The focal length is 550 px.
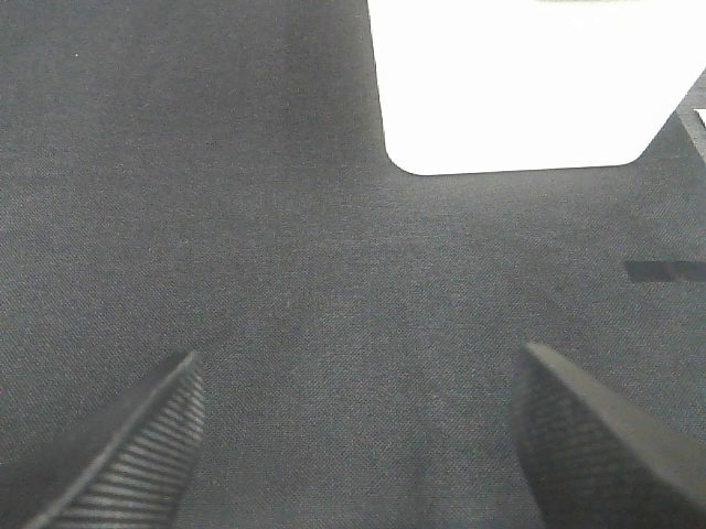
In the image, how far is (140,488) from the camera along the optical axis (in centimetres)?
8.8

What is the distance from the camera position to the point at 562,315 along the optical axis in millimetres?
383

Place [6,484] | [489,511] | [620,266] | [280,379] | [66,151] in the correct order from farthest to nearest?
[66,151], [620,266], [280,379], [489,511], [6,484]

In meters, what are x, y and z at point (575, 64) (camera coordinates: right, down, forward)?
(0.143, -0.116, 0.358)

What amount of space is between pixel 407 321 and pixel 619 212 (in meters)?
0.196

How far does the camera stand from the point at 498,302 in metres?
0.388

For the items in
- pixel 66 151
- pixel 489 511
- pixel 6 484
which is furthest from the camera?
pixel 66 151

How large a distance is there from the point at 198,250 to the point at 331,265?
0.100 metres

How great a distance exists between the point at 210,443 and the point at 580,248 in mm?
293

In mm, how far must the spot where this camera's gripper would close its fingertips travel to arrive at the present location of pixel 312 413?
236

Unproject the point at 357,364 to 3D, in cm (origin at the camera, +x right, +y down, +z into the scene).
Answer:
(0.3, 7.8, 36.1)

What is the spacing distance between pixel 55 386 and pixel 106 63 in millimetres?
316

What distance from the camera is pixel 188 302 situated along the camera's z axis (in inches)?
15.19

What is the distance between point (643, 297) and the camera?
39.3 cm

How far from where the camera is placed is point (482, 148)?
42.3 cm

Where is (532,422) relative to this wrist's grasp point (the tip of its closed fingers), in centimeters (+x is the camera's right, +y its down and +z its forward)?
(3.5, 0.4, -1.1)

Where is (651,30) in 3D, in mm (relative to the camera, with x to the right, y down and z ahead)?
(181, -131, 338)

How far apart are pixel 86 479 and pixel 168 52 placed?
0.535 meters

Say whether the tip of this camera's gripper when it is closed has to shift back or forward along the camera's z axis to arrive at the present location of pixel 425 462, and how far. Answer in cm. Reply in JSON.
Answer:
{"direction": "forward", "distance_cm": 20.7}

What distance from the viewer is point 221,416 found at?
0.342 meters

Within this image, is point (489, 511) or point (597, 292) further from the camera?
point (597, 292)

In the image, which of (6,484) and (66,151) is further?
(66,151)

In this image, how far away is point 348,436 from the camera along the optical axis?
335 mm

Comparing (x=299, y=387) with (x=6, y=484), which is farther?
(x=299, y=387)

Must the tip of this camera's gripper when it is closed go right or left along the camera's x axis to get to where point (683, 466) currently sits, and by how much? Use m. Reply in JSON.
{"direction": "right", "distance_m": 0.043}

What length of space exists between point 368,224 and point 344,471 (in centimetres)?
18.1

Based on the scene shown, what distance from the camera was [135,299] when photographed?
0.387 metres
